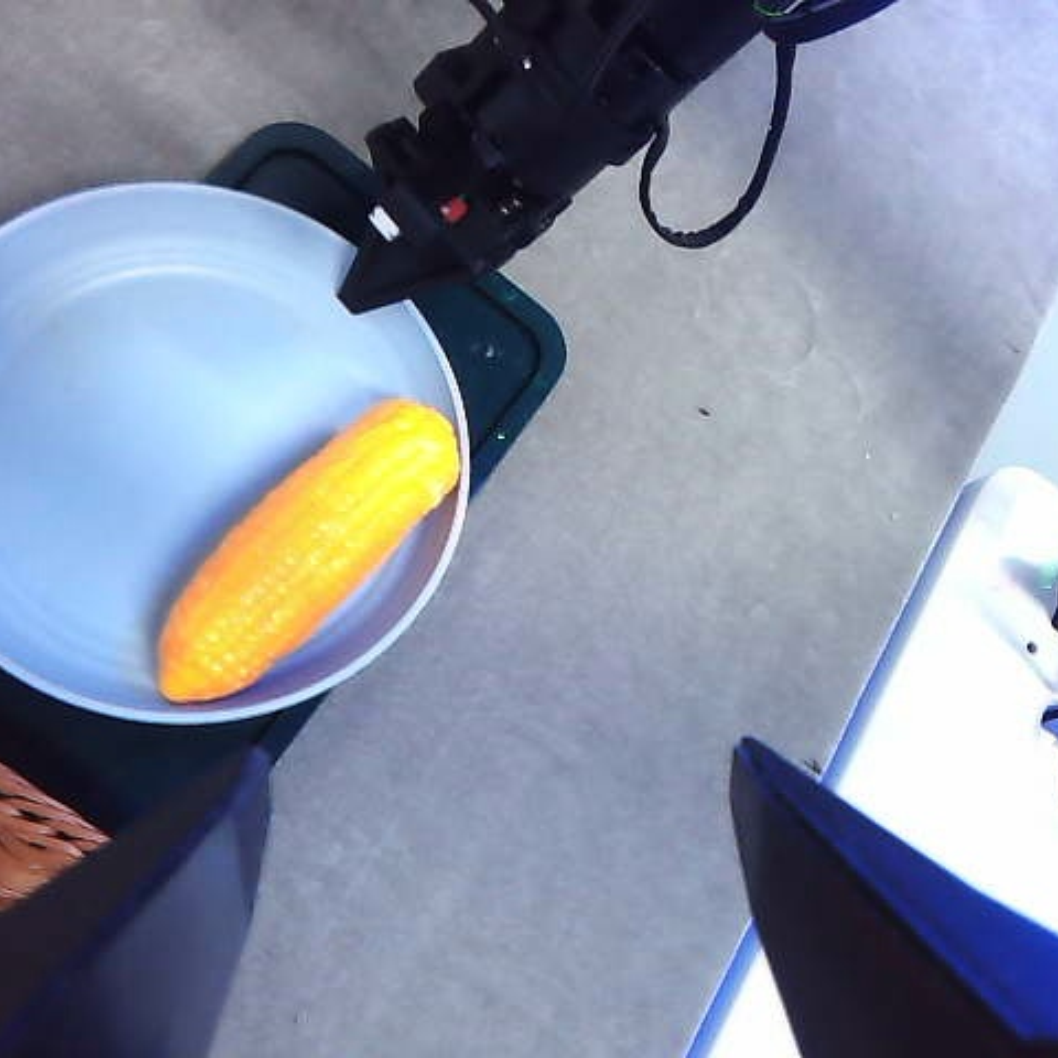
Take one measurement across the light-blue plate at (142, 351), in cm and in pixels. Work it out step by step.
Real size ≈ 20.3 cm
Edge pixels: (173, 184), (173, 721)
Size in the image = 721 - 184 = 537 px
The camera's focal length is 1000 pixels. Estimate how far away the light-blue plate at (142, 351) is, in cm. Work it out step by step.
Depth = focal length × real size / size in the image = 1000 × 20.3 / 537 = 37.8 cm
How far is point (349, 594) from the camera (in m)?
0.37
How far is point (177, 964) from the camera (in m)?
0.10
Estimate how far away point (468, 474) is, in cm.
41.9
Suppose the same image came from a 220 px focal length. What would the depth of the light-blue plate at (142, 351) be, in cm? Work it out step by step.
Depth = focal length × real size / size in the image = 220 × 20.3 / 537 = 8.3 cm
